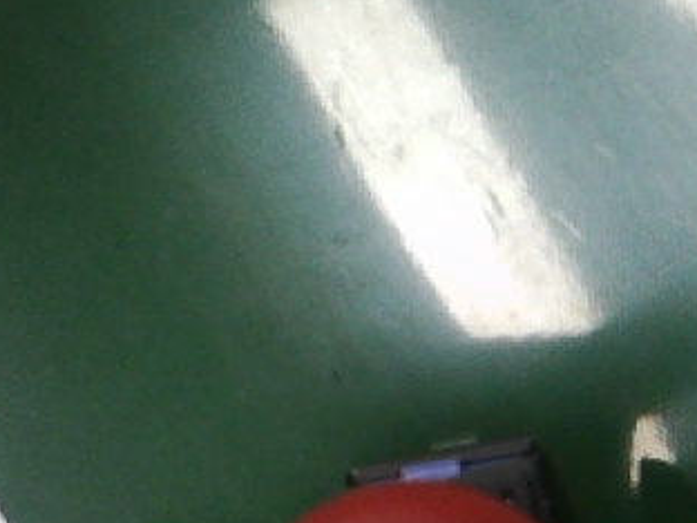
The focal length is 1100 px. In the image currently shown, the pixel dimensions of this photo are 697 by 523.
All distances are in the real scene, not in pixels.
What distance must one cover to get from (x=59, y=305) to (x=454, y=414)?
0.226 feet

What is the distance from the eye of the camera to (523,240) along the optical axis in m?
0.178

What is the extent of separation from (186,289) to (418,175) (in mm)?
43

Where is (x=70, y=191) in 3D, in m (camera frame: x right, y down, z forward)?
(-0.046, -0.011, 0.193)

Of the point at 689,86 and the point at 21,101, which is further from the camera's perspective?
the point at 21,101

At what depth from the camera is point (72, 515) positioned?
0.187 metres

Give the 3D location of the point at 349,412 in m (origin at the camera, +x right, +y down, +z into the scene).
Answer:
(0.000, 0.025, 0.180)

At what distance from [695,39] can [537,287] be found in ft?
0.156

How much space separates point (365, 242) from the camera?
183 millimetres

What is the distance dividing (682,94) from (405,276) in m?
0.054

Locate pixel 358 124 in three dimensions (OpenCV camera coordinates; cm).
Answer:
(0.2, -2.3, 18.5)

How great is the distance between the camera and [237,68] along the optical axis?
190 millimetres

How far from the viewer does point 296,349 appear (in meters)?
0.183

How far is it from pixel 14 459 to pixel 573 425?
9.3 cm

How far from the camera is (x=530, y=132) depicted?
180 mm

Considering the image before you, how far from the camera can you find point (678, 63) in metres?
0.177

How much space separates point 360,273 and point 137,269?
3.8 centimetres

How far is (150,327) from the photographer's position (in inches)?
7.40

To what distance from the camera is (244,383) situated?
0.184m
